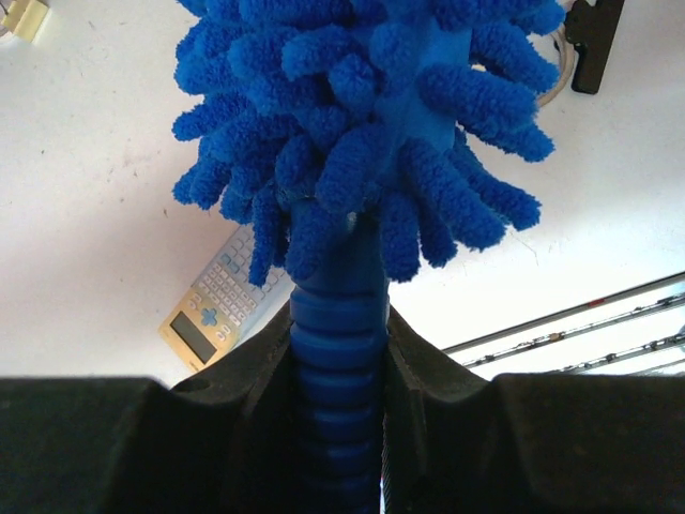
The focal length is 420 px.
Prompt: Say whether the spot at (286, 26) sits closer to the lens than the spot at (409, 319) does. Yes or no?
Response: Yes

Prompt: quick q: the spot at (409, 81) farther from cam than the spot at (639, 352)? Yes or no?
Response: No

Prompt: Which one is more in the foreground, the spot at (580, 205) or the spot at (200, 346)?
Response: The spot at (580, 205)

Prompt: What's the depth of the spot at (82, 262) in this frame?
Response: 50.5 centimeters

